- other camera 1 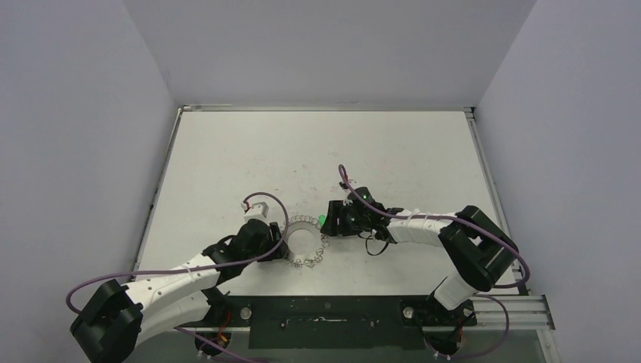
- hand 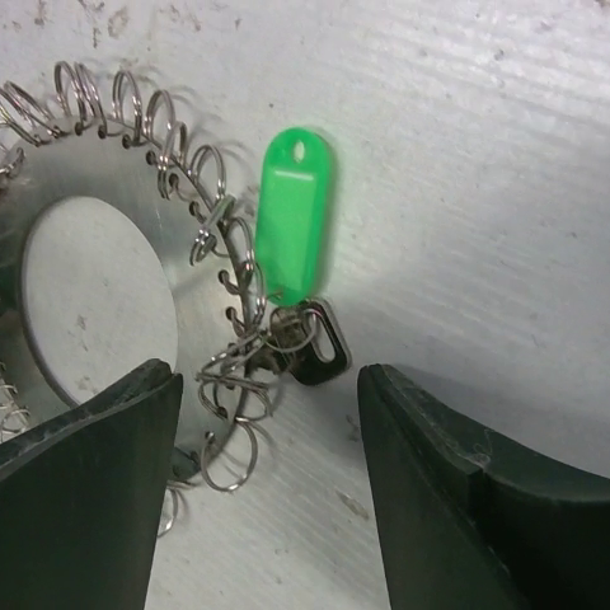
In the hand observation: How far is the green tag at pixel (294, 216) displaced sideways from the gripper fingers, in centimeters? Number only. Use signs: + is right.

+0.7

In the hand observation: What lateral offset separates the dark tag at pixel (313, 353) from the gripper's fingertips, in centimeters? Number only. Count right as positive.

+1.3

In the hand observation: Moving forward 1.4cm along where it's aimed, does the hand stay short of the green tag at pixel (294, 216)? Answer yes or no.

Yes.

